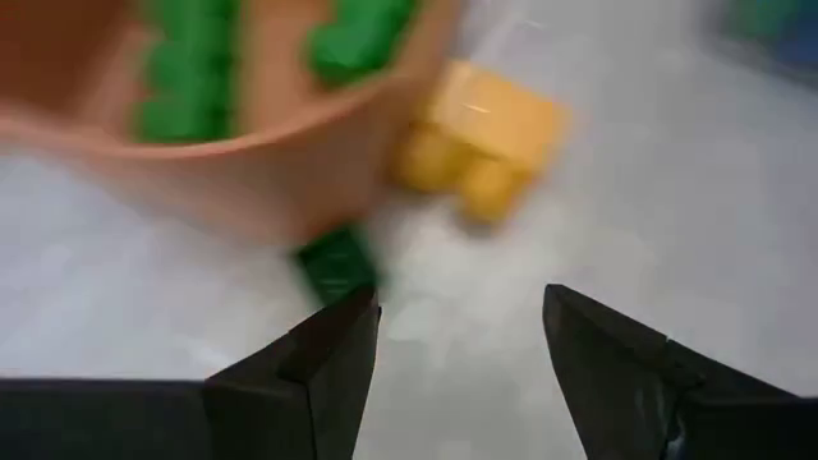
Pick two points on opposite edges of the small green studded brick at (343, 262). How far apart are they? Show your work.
Real size: about 2.9 cm
Endpoints: (306, 280), (369, 251)
Apparent size = sqrt((369 - 306)^2 + (280 - 251)^2) = 69 px
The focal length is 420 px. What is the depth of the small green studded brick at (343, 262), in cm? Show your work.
Distance = focal length * real size / apparent size = 420 * 2.9 / 69 = 17.7 cm
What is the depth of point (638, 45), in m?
0.247
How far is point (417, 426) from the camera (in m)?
0.181
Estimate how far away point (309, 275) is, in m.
0.173
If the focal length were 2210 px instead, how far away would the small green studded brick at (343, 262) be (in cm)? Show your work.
Distance = focal length * real size / apparent size = 2210 * 2.9 / 69 = 92.9 cm
